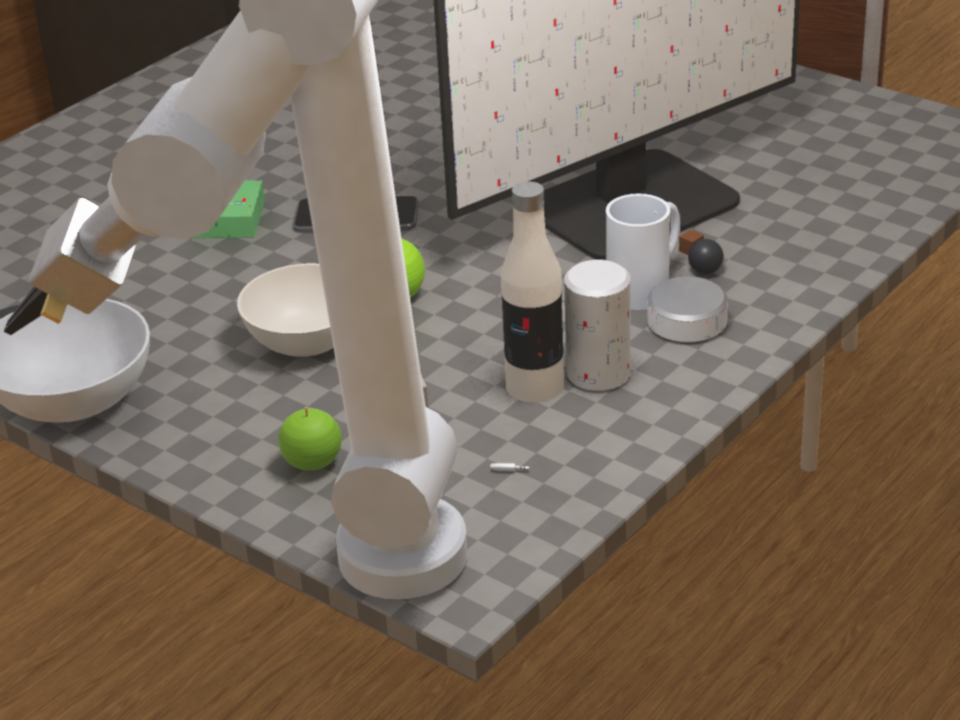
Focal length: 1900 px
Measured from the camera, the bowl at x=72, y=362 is 6.6 ft away.
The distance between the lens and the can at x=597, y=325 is 6.2 ft.
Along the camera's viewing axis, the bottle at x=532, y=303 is 6.1 ft out.
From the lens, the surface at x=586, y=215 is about 7.3 ft away.
